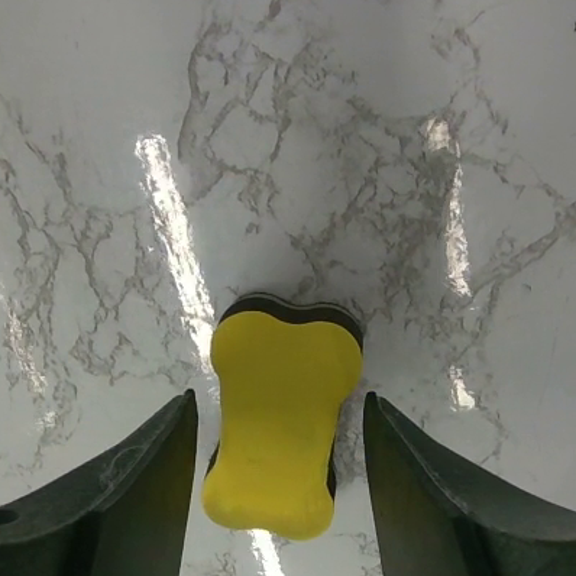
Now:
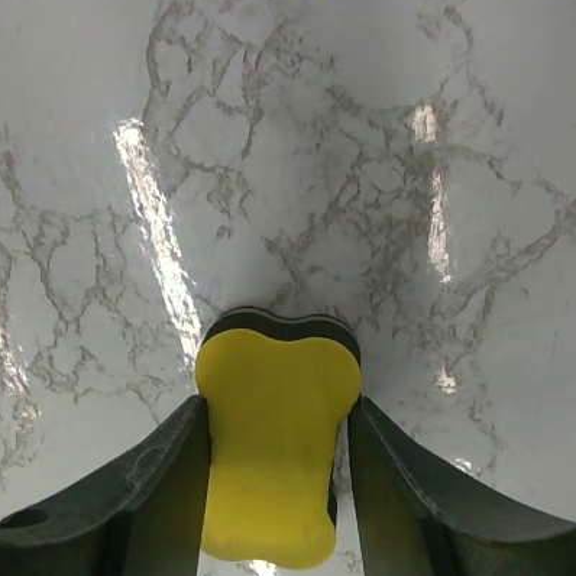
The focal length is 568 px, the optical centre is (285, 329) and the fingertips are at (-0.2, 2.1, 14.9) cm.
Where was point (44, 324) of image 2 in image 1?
[86, 311]
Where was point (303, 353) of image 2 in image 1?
[309, 336]
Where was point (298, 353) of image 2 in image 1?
[305, 336]
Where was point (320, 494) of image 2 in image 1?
[320, 468]
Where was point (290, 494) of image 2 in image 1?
[292, 467]
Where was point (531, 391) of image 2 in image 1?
[534, 382]
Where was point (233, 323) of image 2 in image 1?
[246, 306]
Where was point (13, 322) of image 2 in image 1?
[58, 308]
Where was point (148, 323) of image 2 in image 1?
[180, 311]
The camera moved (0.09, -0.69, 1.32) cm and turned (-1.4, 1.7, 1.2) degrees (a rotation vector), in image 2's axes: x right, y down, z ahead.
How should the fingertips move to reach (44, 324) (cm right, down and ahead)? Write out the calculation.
Match in image 1: (86, 311)
Lens distortion: small
With the camera's turn undone = (86, 311) rotated by (1.4, -1.7, -1.2) degrees = (66, 301)
Disparity in y = 301 - 324 = -23 px
Pixels from centre = 301 - 329 = -28 px
Depth = (focal length × move down - pixels from centre × move ahead) / disparity = (568 × (-0.69) - (-28) × 1.32) / (-23) = (-391.92 - (-36.96)) / (-23) = -354.96 / (-23) = 15.4 cm
Right of the camera = (x - centre x) × depth / focal length = (44 - 285) × 15.4 / 568 = -6.5 cm
Down from the camera = (y - centre y) × depth / focal length = (324 - 329) × 15.4 / 568 = -0.1 cm
Offset = (right, down, depth) - fingertips = (-6.5, -0.1, 15.4) - (-0.2, 2.1, 14.9) = (-6.3, -2.2, 0.5) cm
Between the fingers? no
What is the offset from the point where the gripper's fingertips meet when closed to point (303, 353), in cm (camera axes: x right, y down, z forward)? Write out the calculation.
Match in image 1: (309, 336)
Lens distortion: small
With the camera's turn undone = (309, 336) rotated by (1.4, -1.7, -1.2) degrees = (292, 322)
Disparity in y = 322 - 353 = -31 px
Pixels from centre = 322 - 329 = -7 px
Depth = (focal length × move down - pixels from centre × move ahead) / disparity = (568 × (-0.69) - (-7) × 1.32) / (-31) = (-391.92 - (-9.24)) / (-31) = -382.68 / (-31) = 12.3 cm
Right of the camera = (x - centre x) × depth / focal length = (303 - 285) × 12.3 / 568 = 0.4 cm
Down from the camera = (y - centre y) × depth / focal length = (353 - 329) × 12.3 / 568 = 0.5 cm
Offset = (right, down, depth) - fingertips = (0.4, 0.5, 12.3) - (-0.2, 2.1, 14.9) = (0.6, -1.6, -2.6) cm
Between the fingers? no
